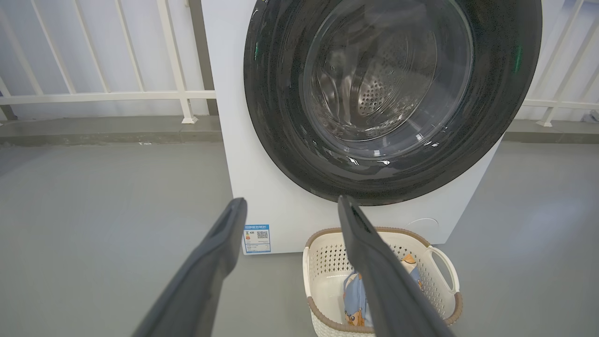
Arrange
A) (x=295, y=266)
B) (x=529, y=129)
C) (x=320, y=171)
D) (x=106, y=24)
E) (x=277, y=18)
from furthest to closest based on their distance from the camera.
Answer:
1. (x=529, y=129)
2. (x=106, y=24)
3. (x=295, y=266)
4. (x=320, y=171)
5. (x=277, y=18)

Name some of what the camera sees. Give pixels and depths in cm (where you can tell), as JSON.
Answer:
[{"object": "white railing", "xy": [107, 95], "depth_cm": 107.8}, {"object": "basket", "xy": [439, 267]}, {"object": "door", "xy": [281, 140], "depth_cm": 41.0}]

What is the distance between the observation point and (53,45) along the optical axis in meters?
0.935

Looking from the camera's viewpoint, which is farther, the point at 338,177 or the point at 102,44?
the point at 102,44

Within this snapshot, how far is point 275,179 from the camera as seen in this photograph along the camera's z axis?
18.88 inches

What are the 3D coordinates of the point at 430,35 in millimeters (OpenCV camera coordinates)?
(222, -217, 379)

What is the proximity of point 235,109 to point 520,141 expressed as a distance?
5.658ft

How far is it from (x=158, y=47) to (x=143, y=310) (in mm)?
1036

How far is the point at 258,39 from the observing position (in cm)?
32.5

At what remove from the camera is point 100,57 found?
1.003m

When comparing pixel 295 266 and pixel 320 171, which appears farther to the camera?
pixel 295 266

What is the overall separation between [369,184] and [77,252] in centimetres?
79.5

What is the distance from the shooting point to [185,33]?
3.250 ft

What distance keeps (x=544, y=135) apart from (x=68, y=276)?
220.3 cm

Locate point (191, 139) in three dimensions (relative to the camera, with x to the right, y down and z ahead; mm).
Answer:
(-528, -123, 1132)

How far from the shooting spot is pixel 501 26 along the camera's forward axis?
33.0 cm

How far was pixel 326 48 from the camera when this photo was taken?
1.259 ft

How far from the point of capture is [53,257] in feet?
1.950
